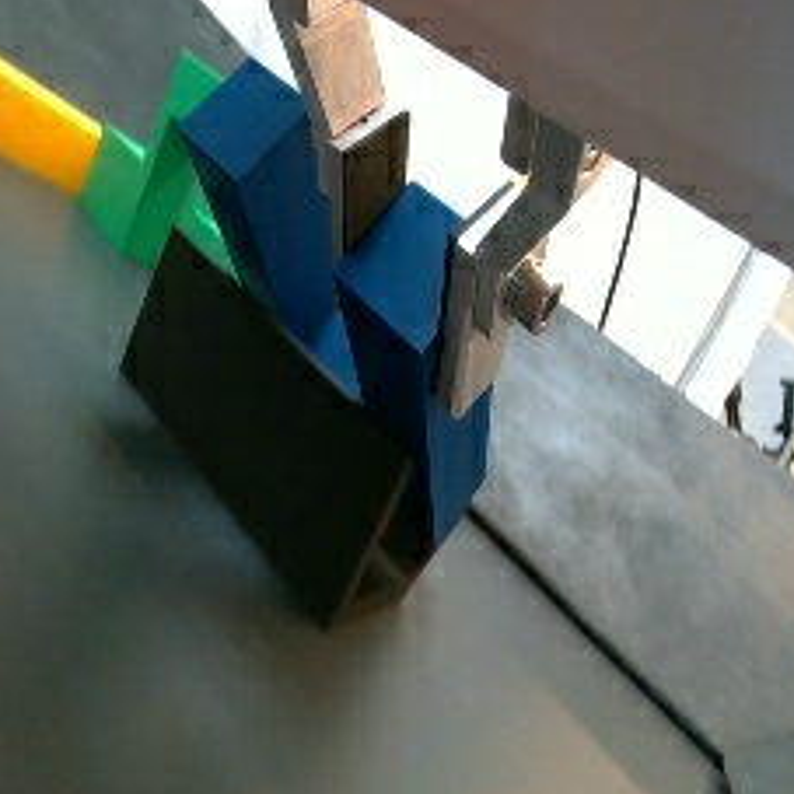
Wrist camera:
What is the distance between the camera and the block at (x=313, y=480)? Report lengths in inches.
6.8 in
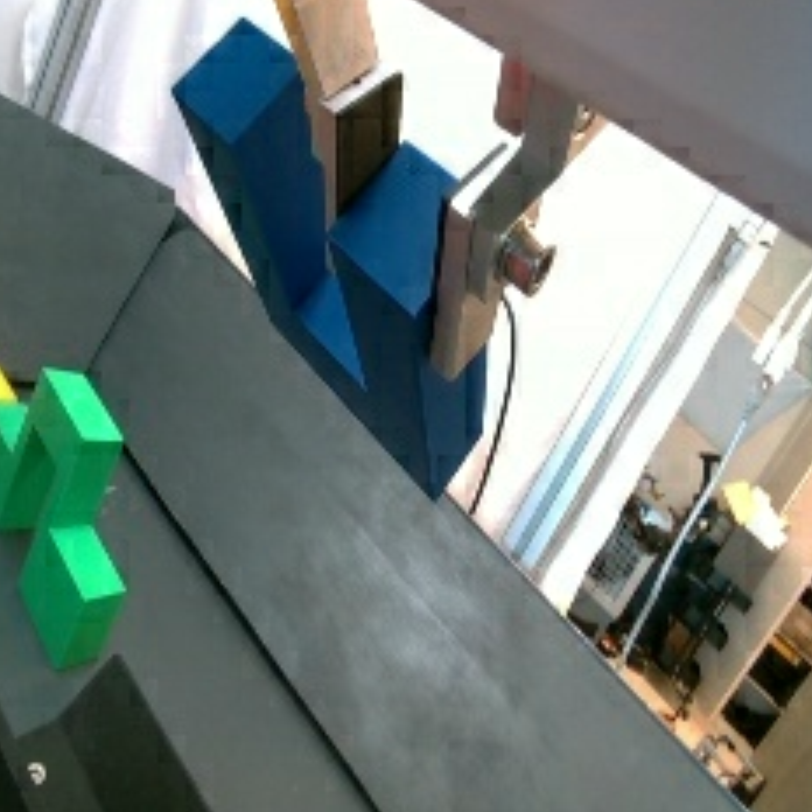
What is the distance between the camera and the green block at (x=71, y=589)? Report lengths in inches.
13.2 in
